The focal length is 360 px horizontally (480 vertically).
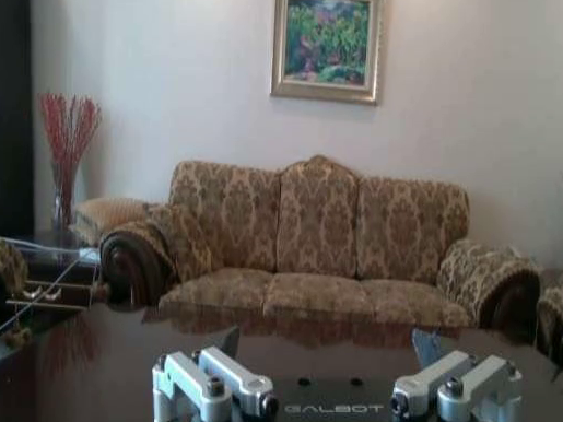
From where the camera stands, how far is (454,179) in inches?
104.27

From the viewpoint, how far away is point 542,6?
253.4cm

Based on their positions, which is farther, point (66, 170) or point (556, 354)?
point (66, 170)

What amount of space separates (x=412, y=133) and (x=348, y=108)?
51.3 centimetres

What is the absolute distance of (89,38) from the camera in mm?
2791

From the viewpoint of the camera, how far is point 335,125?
8.885 ft

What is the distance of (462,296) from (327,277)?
0.80 meters

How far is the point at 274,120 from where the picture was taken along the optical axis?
2.73 meters

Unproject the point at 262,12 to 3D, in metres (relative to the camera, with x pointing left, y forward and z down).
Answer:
(0.135, 2.685, -1.110)

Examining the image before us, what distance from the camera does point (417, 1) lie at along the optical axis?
2.61 metres

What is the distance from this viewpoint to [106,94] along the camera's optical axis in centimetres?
280.2

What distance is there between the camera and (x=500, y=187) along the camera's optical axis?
262.1cm

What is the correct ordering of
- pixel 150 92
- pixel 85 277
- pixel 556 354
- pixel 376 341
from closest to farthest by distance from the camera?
1. pixel 376 341
2. pixel 556 354
3. pixel 85 277
4. pixel 150 92

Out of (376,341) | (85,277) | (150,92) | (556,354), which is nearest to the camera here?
(376,341)

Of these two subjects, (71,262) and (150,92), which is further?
(150,92)

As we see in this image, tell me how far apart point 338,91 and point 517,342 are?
1.80 meters

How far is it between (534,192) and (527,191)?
51 mm

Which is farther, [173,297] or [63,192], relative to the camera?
[63,192]

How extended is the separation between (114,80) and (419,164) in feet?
7.79

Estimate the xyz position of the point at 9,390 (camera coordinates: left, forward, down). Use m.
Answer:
(0.636, 0.862, 0.317)

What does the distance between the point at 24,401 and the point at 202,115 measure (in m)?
2.12

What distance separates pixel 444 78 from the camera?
2.62 metres

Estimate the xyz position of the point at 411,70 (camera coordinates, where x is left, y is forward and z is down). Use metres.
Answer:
(-0.984, 2.640, -0.796)
